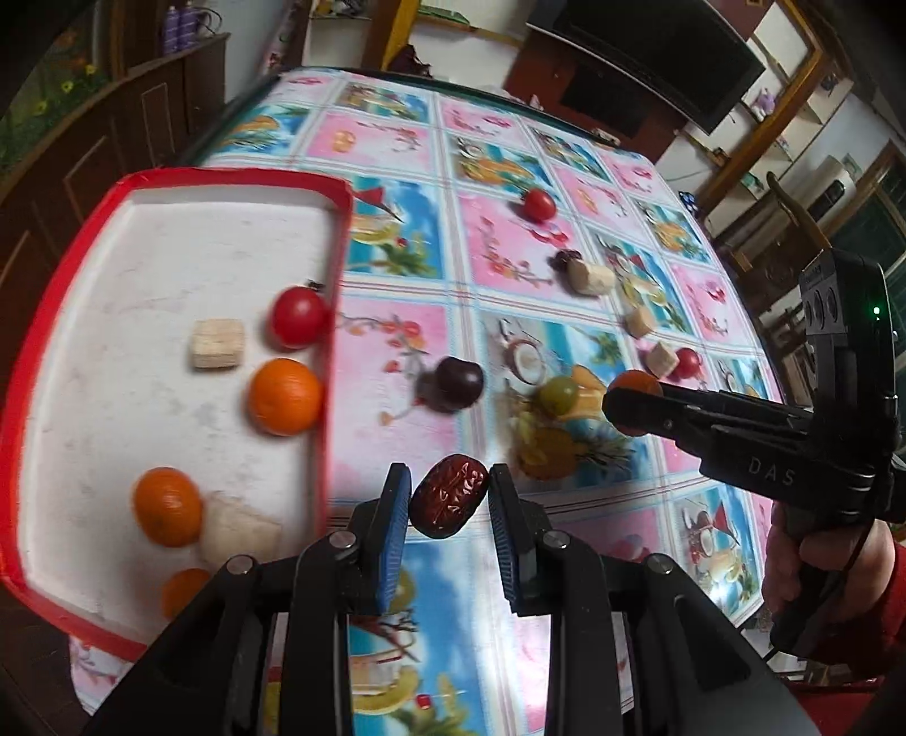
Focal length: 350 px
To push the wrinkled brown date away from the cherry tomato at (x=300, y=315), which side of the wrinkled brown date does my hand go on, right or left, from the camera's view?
left
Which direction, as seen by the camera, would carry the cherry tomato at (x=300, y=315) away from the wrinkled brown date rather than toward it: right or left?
left
